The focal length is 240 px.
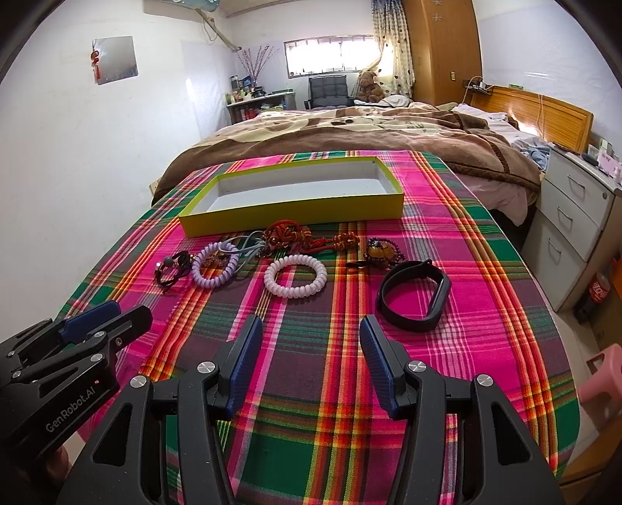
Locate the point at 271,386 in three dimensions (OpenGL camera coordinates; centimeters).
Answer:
(-2.4, -8.0, -13.7)

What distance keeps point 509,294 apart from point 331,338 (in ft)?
0.552

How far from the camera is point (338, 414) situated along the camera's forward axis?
11.8 cm

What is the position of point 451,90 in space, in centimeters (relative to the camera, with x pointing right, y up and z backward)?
(132.0, 157.6, -149.4)

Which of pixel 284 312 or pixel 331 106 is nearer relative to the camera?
pixel 284 312

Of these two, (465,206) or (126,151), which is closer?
(465,206)

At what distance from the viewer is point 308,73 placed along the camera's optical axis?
2.296 metres

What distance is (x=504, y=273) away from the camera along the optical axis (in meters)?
0.177

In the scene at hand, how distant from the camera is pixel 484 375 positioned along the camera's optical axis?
2.46 inches

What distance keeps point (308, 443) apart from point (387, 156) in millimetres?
498

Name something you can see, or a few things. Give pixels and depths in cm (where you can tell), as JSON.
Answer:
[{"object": "plaid cloth", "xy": [342, 435], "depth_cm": 10.8}, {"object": "empty yellow box", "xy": [295, 214], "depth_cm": 26.5}, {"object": "white coil bracelet", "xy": [295, 276]}, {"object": "black band", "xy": [414, 294]}]

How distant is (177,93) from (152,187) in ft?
3.047

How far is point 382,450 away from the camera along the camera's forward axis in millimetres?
97

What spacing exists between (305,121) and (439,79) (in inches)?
62.55

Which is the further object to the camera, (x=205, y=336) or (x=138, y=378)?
(x=205, y=336)

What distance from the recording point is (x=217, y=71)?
194.1 centimetres

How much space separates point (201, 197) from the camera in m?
0.331

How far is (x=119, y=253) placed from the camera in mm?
297
